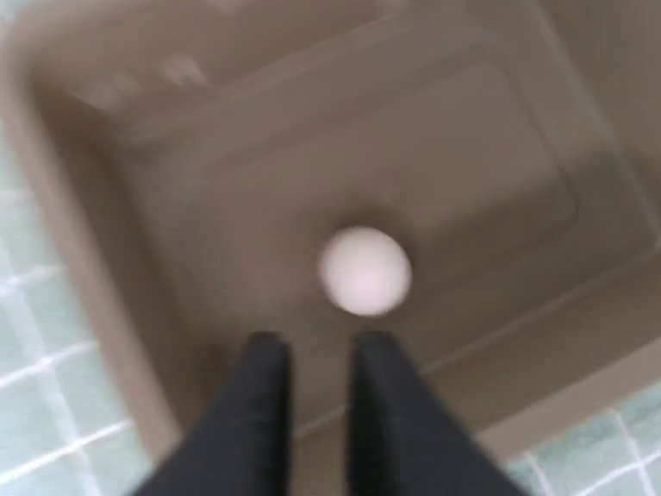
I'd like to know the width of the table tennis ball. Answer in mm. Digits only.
43

